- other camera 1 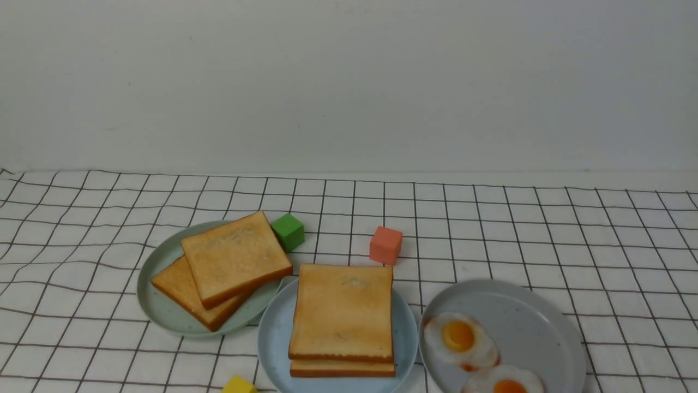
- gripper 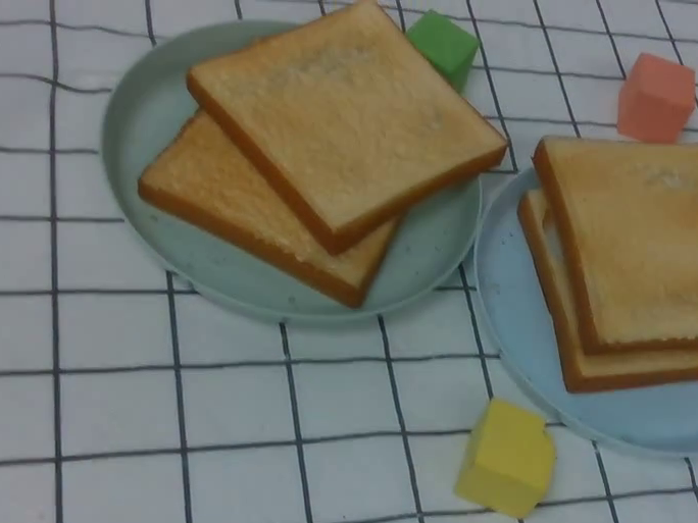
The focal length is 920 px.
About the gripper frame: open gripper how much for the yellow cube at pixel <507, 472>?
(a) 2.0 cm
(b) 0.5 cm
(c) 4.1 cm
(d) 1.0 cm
c
